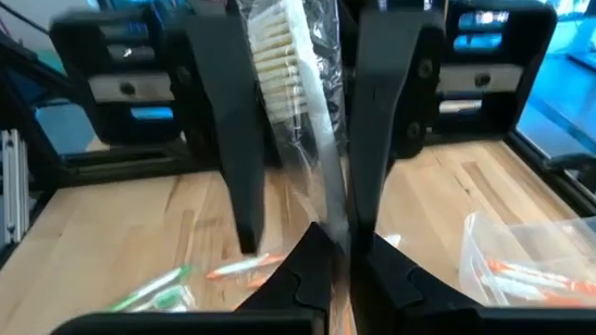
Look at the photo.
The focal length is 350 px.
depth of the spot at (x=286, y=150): 0.096 m
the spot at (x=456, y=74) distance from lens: 0.140 m
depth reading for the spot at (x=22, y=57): 0.444 m
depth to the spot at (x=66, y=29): 0.133 m
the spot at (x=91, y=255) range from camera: 0.445 m
